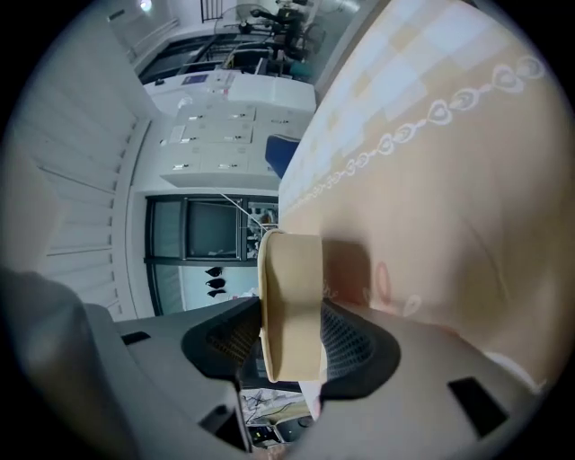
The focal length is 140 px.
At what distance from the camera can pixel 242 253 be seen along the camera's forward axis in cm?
207.0

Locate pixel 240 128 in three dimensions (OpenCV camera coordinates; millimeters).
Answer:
(-572, -1180, 1259)

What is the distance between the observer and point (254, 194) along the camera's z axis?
211.0 centimetres

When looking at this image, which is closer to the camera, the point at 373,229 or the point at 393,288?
the point at 393,288

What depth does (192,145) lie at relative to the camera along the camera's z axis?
1.140 meters

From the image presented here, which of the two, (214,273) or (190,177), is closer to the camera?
(190,177)

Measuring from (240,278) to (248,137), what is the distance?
204.2 centimetres

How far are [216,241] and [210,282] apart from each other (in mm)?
699

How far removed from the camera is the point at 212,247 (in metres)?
2.095

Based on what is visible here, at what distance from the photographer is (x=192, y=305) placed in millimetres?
1943

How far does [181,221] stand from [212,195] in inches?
26.15

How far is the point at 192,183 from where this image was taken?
1.443 m

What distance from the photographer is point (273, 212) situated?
2556 millimetres

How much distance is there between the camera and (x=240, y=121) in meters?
1.256

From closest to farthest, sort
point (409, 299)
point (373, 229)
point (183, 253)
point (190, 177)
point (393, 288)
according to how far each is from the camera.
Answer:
point (409, 299)
point (393, 288)
point (373, 229)
point (190, 177)
point (183, 253)

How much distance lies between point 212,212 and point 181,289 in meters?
1.478

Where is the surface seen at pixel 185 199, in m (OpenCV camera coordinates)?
(-1.692, -0.544, 1.832)
